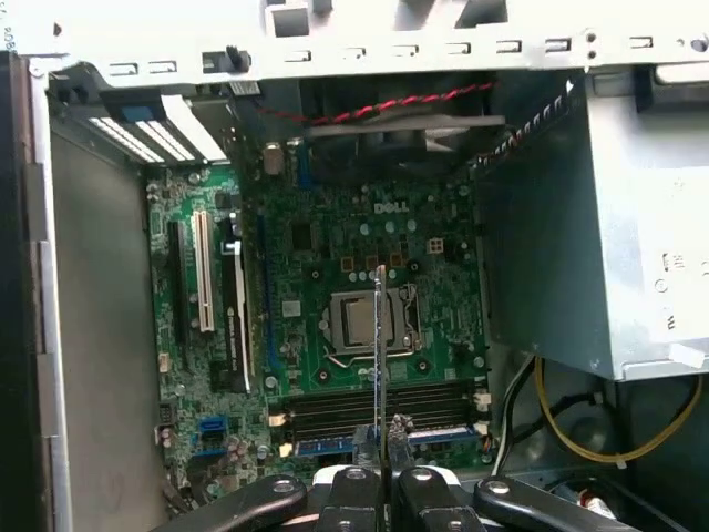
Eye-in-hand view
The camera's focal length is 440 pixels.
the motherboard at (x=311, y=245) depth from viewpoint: 33 cm
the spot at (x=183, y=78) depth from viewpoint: 17 cm
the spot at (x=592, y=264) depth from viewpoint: 21 cm
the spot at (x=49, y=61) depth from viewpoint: 18 cm
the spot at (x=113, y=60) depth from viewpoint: 17 cm
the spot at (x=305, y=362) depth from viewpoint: 33 cm
